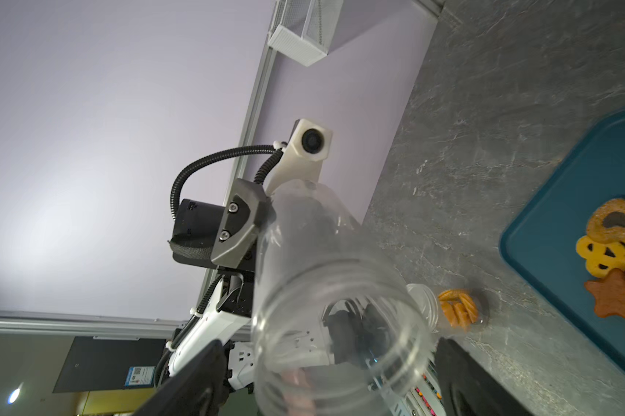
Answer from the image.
Query: What's the depth of the blue tray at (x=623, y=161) in this frame?
Result: The picture puts the blue tray at a depth of 28.7 cm.
Query: The blue tray is to the right of the end effector, true? Write 1 for yes and 0 for no.
Result: 1
Query: I'm the arm. In my wrist camera, how far is the blue tray above or below where I'm pointing?
Result: In tool coordinates, the vertical delta from the gripper's pointing axis to the blue tray is 1.1 cm up.
